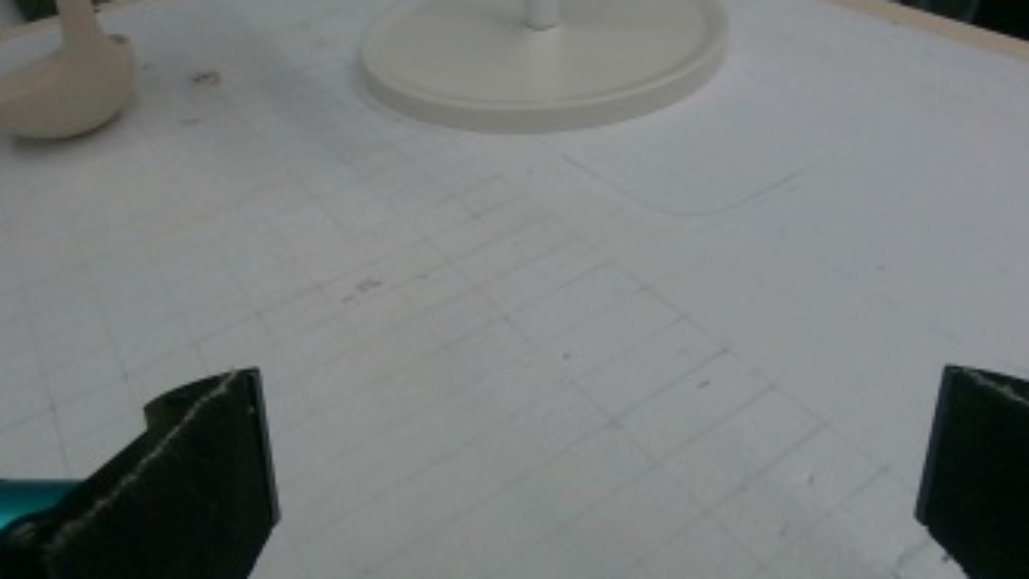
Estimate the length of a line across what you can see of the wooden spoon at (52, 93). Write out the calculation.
Real size ≈ 7.1 cm
Edge pixels: (17, 135), (104, 32)
Size in pixels = √((104 − 17)² + (135 − 32)²) = 135 px
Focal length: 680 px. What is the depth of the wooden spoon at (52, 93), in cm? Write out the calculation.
Depth = focal length × real size / size in pixels = 680 × 7.1 / 135 = 35.8 cm
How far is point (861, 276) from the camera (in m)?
0.24
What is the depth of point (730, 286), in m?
0.24
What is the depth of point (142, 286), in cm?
26.6
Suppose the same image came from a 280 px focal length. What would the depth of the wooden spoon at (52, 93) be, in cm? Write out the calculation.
Depth = focal length × real size / size in pixels = 280 × 7.1 / 135 = 14.7 cm
